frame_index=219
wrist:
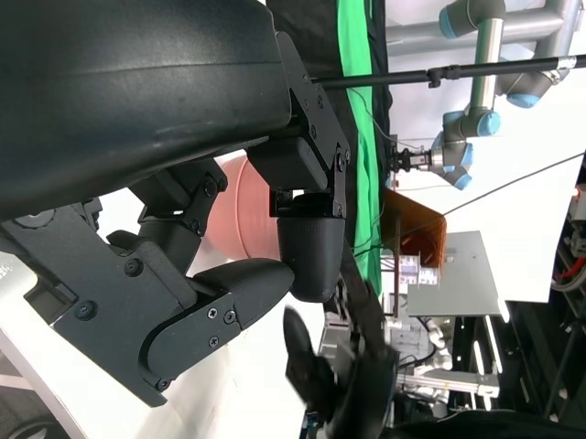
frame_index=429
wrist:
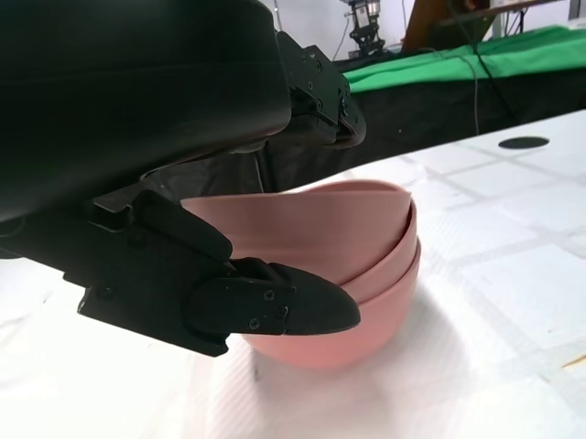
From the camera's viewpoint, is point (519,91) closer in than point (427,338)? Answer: No
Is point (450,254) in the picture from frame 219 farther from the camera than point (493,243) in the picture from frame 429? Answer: Yes
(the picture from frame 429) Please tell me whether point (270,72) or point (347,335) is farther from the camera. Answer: point (347,335)
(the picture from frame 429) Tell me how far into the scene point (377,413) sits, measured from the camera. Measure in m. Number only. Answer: 0.17
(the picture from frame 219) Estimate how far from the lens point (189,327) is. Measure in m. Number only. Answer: 0.09
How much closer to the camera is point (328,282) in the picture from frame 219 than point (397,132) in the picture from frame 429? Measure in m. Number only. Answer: 0.61
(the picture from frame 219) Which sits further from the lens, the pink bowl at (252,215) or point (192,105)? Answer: pink bowl at (252,215)
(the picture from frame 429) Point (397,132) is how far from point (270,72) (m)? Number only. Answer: 0.72
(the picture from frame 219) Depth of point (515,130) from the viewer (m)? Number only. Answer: 1.75
